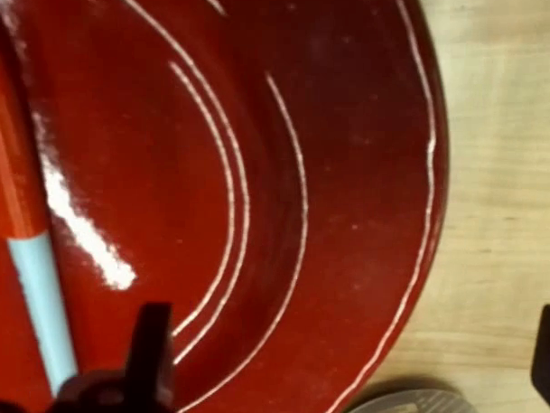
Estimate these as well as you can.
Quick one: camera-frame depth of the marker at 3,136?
It's 146 mm away.
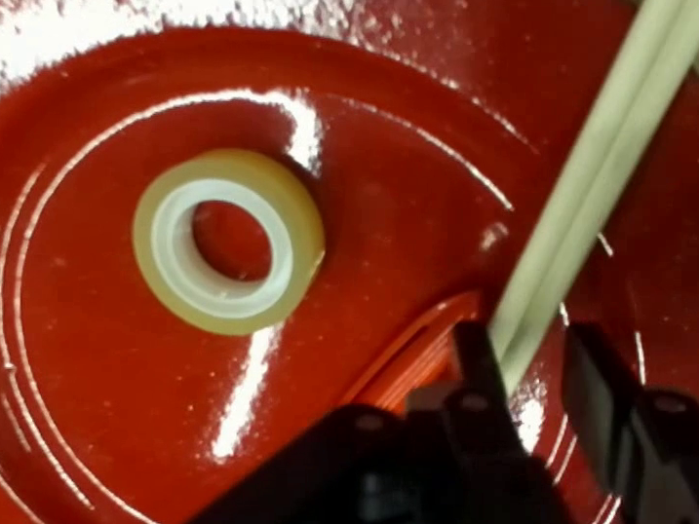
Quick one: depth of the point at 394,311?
It's 184 mm away.
